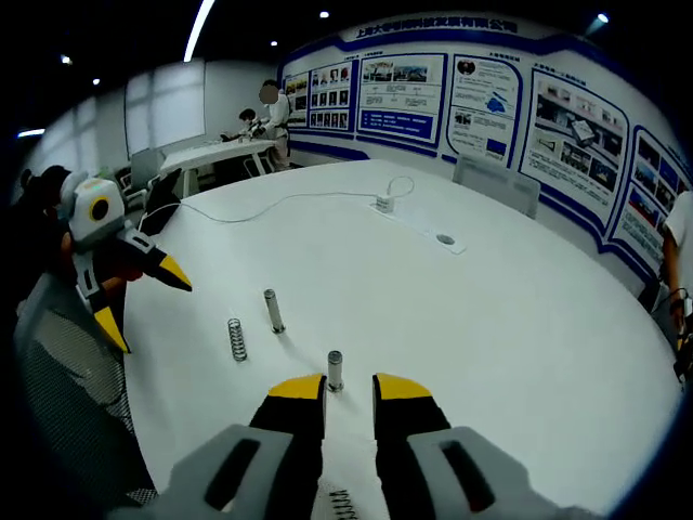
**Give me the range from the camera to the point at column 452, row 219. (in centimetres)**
55.4 centimetres

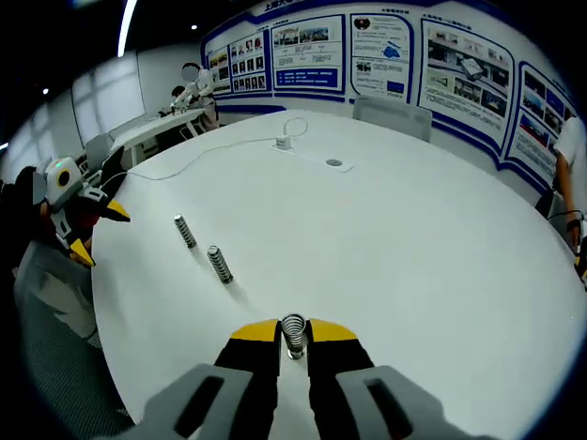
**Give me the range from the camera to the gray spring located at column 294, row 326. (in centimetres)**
11.3 centimetres

